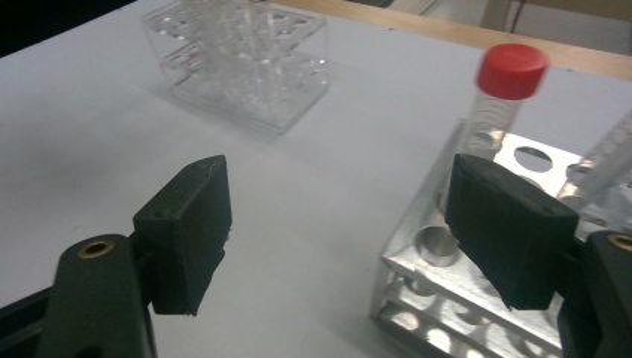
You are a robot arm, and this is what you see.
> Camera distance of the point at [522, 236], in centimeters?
I'd say 7.2 centimeters.
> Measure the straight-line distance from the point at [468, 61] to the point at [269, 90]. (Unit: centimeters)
It comes to 23.0 centimeters.
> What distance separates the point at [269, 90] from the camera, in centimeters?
The depth is 26.8 centimeters.
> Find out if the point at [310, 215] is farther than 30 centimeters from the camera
no
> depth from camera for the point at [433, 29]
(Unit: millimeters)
Around 451 millimeters.
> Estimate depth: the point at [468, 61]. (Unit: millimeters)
353 millimeters from the camera.
